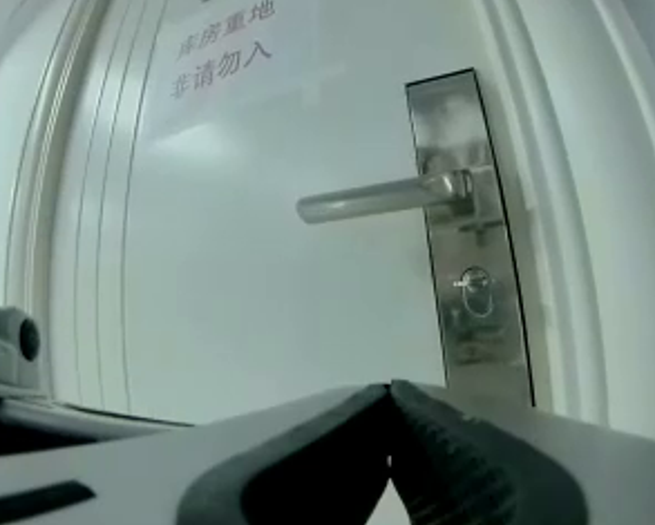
(1) How far away from the viewer does the surface at [381, 249] sit? A rough figure will do. Don't use digits.
Solution: Two hundred ninety-three millimetres
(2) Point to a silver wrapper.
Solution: Not visible
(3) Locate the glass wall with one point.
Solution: Can't see any glass wall
(4) Give the pixel coordinates of the plate.
Solution: [466, 135]
(5) Find the depth of the surface at [287, 291]. A rough figure will do. Don't use digits.
Solution: Three hundred thirty-three millimetres
